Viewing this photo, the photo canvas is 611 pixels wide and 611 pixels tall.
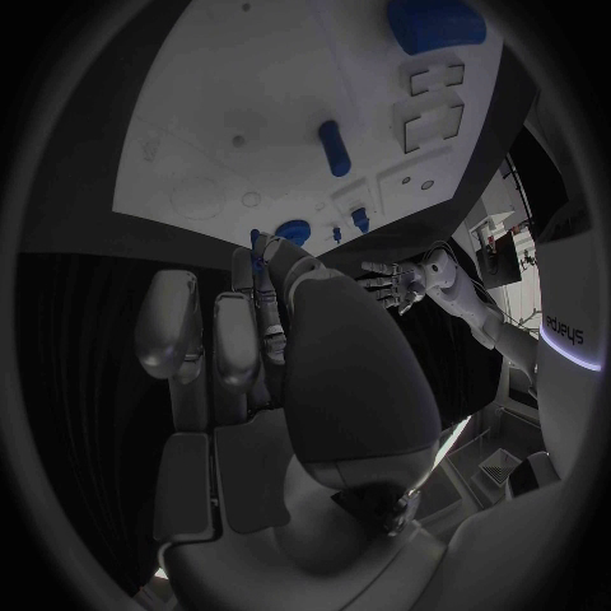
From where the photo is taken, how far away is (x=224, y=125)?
0.288 feet

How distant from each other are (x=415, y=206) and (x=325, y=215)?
7.12 inches

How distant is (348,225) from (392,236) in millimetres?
179

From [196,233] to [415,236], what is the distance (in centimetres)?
53.5

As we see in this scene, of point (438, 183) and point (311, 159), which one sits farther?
point (438, 183)

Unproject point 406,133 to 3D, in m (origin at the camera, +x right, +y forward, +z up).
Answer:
(0.096, 0.108, 0.126)

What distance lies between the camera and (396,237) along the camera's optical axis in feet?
1.328

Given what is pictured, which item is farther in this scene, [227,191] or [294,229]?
[294,229]

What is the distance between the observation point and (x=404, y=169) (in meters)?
0.171

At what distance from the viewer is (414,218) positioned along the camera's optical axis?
0.314m

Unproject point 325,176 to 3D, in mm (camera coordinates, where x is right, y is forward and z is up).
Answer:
(27, 174, 119)

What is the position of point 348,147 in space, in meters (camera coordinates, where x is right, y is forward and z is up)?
(0.044, 0.133, 0.121)

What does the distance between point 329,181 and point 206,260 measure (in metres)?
0.240

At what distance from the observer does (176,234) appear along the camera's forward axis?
19.4 cm

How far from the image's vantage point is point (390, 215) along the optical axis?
28.2 cm

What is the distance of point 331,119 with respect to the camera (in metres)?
0.104

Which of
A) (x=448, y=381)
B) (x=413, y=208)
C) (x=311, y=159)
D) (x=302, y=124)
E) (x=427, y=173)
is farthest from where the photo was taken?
(x=448, y=381)

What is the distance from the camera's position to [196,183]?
0.137m

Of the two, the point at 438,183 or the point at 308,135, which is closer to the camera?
the point at 308,135

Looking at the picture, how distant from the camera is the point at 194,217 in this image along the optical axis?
0.581 feet

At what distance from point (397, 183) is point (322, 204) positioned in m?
0.112

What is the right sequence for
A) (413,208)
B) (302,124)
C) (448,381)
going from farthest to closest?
(448,381) → (413,208) → (302,124)

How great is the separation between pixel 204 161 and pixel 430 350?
1426 millimetres
